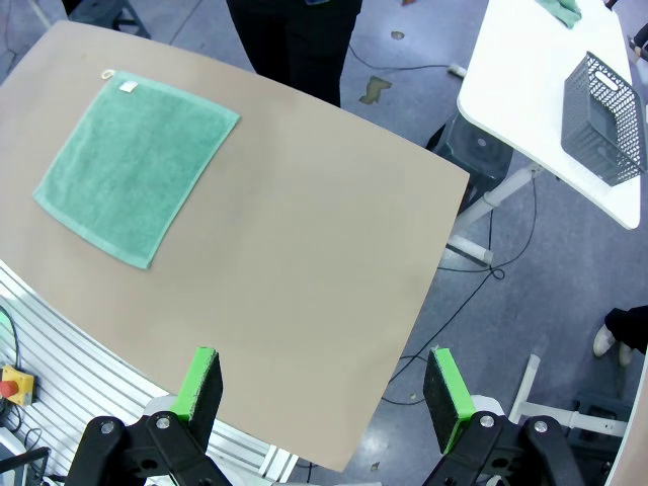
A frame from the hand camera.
From this vantage point, how far off is the towel located at column 138, row 162? Give it in cm. Use a full sentence.

The towel located at column 138, row 162 is at a depth of 62.0 centimetres.

What is the Euclidean distance between the towel located at column 138, row 162 and the spot at column 251, row 298? Give it in cm. Use a full sentence.

The distance of the towel located at column 138, row 162 from the spot at column 251, row 298 is about 34.1 centimetres.

Say the depth of the spot at column 251, row 298. Give it in cm. Use a full sentence.

The photo places the spot at column 251, row 298 at a depth of 58.3 centimetres.

